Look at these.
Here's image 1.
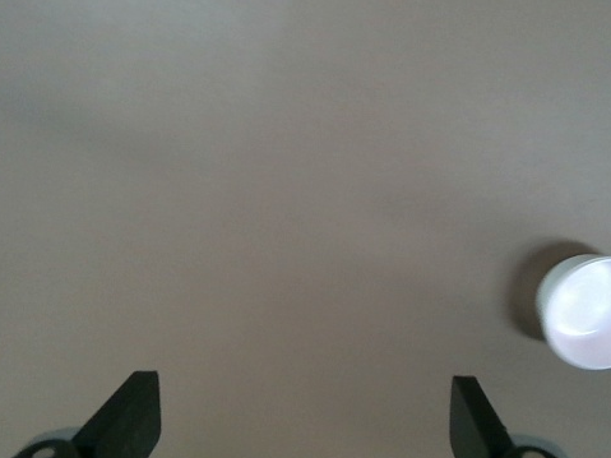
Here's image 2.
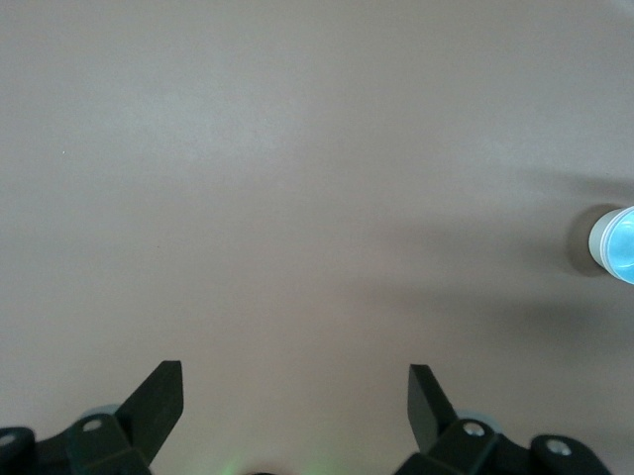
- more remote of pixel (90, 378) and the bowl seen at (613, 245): Pixel (90, 378)
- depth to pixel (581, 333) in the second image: 636 millimeters
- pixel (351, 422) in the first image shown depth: 576 millimeters
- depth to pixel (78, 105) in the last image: 596 millimeters
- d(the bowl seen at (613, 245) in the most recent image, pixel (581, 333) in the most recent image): 167 millimeters
